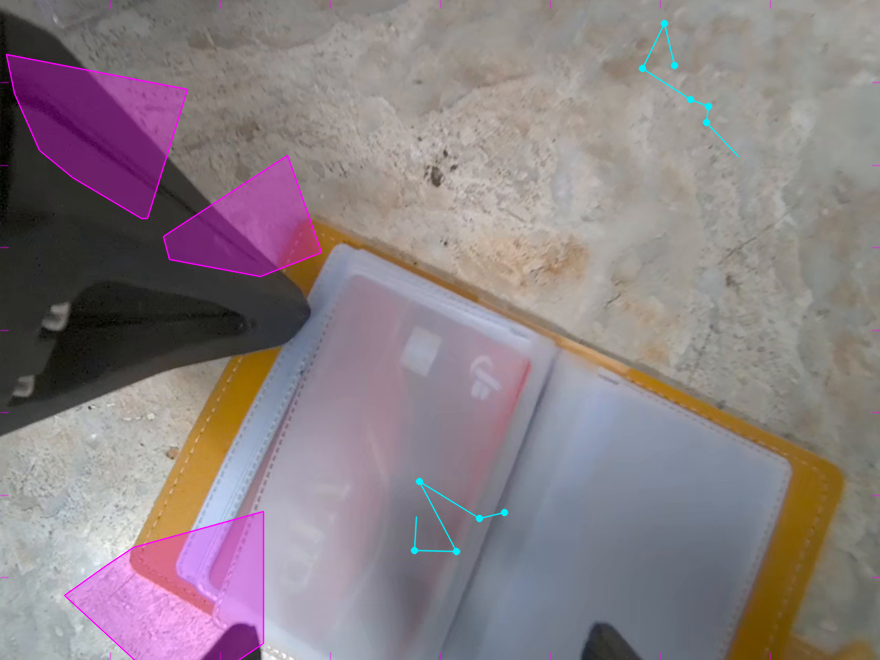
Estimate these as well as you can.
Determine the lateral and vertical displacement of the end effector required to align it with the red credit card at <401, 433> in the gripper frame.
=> left by 0.0 in, up by 0.3 in
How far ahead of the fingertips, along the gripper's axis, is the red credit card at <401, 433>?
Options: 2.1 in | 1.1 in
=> 2.1 in
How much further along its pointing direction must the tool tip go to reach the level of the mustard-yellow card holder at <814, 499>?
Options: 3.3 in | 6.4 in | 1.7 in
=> 1.7 in
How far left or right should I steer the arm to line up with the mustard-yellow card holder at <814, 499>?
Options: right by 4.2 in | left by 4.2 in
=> right by 4.2 in
